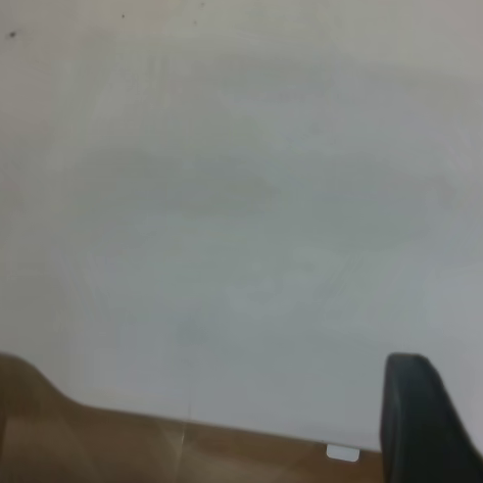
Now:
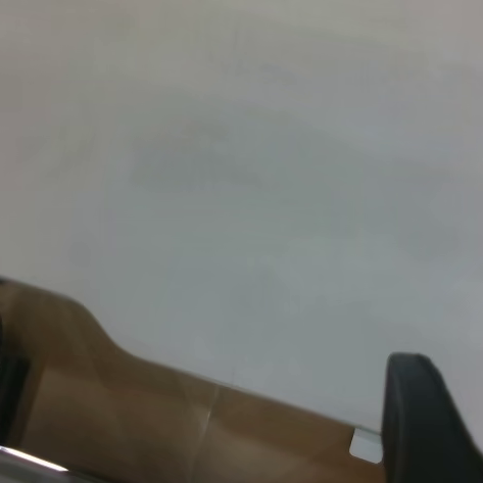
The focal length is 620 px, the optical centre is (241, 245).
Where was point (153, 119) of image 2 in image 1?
[75, 160]
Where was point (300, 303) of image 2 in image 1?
[246, 326]
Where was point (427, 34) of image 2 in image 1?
[334, 44]
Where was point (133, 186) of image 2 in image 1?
[62, 230]
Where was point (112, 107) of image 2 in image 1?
[31, 153]
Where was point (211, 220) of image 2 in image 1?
[147, 254]
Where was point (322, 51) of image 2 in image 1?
[235, 73]
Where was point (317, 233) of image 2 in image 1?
[253, 253]
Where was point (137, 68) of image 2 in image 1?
[51, 111]
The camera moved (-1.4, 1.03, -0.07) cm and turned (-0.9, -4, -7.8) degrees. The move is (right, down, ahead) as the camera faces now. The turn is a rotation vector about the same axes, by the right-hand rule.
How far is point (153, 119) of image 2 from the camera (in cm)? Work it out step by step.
Match in image 1: (75, 160)
Lens distortion: small
With the camera's turn undone = (75, 160) rotated by (0.9, 4, 7.8) degrees = (134, 133)
Disparity in x = 134 − 153 = -19 px
Pixels from centre = 134 − 241 = -107 px
Depth = (focal length × move right − pixels from centre × move ahead) / disparity = (620 × (-1.4) − (-107) × (-0.07)) / (-19) = (-868 − 7.49) / (-19) = -875.49 / (-19) = 46.1 cm
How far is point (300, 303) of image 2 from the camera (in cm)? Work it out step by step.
Match in image 1: (246, 326)
Lens distortion: small
With the camera's turn undone = (246, 326) rotated by (0.9, 4, 7.8) degrees = (279, 319)
Disparity in x = 279 − 300 = -21 px
Pixels from centre = 279 − 241 = 38 px
Depth = (focal length × move right − pixels from centre × move ahead) / disparity = (620 × (-1.4) − 38 × (-0.07)) / (-21) = (-868 − (-2.66)) / (-21) = -865.34 / (-21) = 41.2 cm
